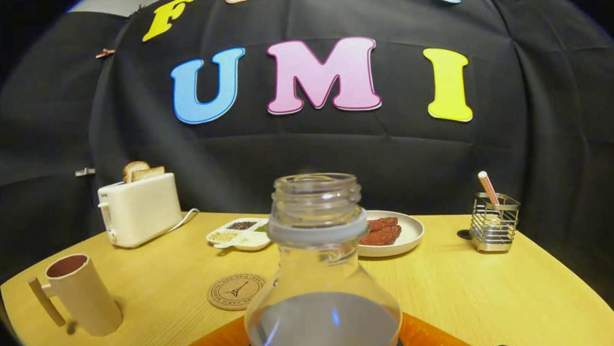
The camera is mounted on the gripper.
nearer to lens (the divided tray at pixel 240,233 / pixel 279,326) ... Pixel 279,326
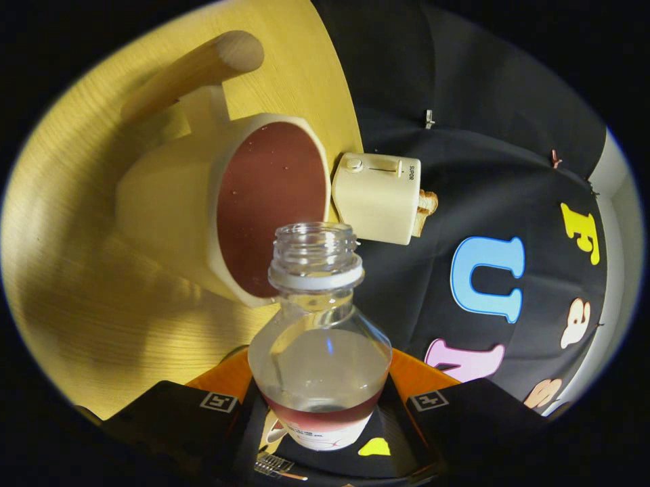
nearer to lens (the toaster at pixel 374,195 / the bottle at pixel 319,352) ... The bottle
